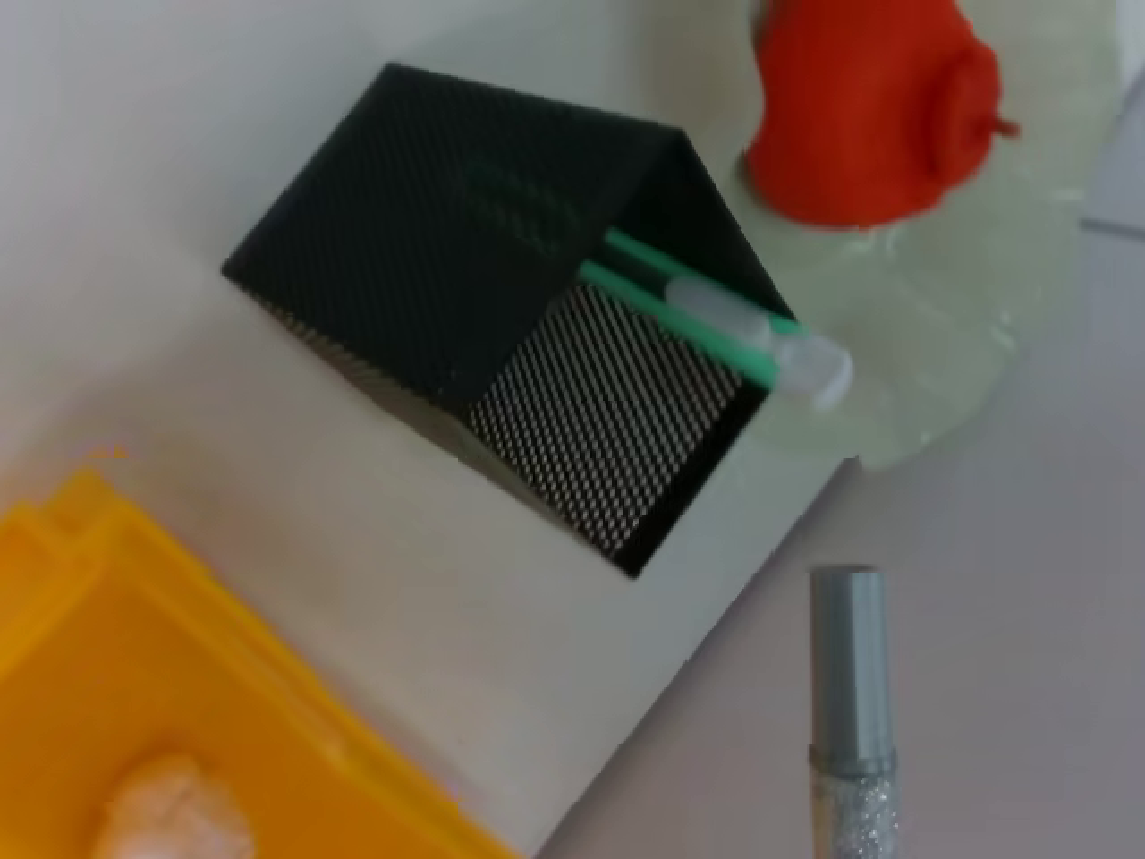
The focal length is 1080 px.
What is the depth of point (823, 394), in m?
0.239
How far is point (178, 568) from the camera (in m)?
0.210
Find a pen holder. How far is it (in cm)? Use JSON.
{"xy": [423, 251], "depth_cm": 23.3}
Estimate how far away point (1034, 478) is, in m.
0.444
